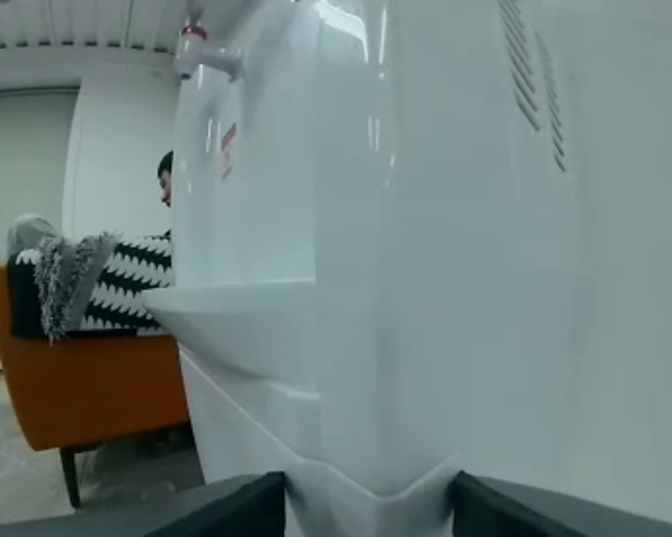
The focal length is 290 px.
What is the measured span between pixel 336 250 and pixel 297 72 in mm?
128

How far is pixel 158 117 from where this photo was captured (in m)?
2.676

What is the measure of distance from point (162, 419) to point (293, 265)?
2.115ft

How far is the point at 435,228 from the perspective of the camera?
0.078 meters

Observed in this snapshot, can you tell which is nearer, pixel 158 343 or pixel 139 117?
pixel 158 343

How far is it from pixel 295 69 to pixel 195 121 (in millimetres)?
192

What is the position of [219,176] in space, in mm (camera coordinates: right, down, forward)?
(-75, -61, 187)

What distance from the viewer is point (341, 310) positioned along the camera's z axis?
79mm

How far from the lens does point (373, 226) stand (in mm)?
85

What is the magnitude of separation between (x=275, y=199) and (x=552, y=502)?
0.153 meters

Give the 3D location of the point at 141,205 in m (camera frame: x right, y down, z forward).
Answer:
(-1.787, -0.637, 2.551)

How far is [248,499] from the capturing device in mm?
65

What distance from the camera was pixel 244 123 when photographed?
173 millimetres

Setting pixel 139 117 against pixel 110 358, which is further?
pixel 139 117

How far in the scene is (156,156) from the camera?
264.7cm

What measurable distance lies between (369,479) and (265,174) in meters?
0.141

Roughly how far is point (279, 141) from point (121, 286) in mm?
535

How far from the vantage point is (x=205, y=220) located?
26.5cm

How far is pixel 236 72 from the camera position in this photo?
229mm

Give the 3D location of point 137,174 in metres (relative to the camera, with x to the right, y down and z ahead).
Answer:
(-1.837, -0.932, 2.544)
